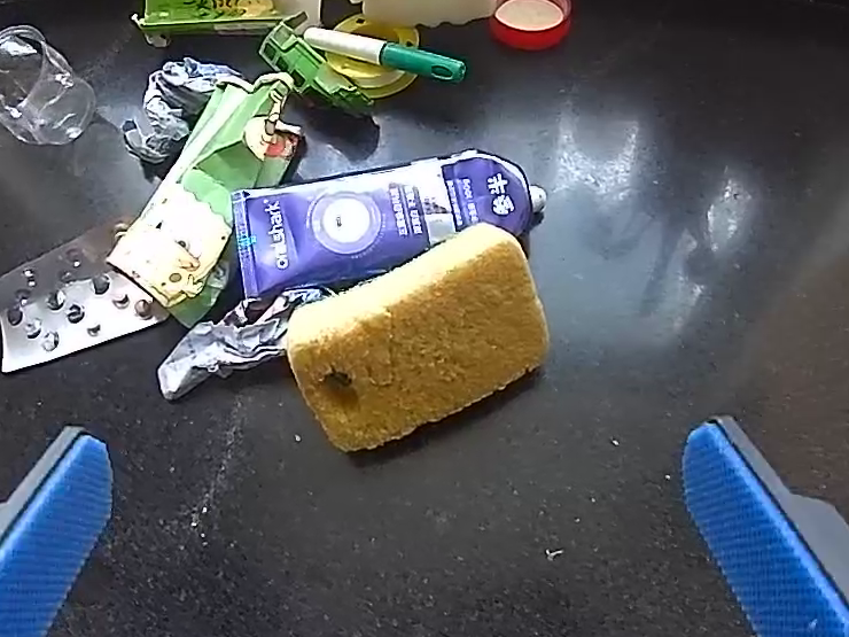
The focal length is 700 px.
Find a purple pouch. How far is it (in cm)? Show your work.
Pixel: (384, 220)
Edge pixels: (235, 250), (539, 196)
Apparent size = √((539 − 235)² + (250 − 196)²) = 309 px
Actual size ≈ 14.8 cm
Distance from the camera = focal length × actual size / apparent size = 700 × 14.8 / 309 = 33.5 cm
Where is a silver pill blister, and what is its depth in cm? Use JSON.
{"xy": [69, 307], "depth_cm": 36.4}
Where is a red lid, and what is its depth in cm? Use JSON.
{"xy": [534, 14], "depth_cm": 41.9}
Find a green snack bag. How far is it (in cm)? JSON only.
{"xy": [212, 175], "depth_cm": 33.4}
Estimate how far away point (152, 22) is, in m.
0.442
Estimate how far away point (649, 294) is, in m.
0.326
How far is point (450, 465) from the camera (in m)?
0.298
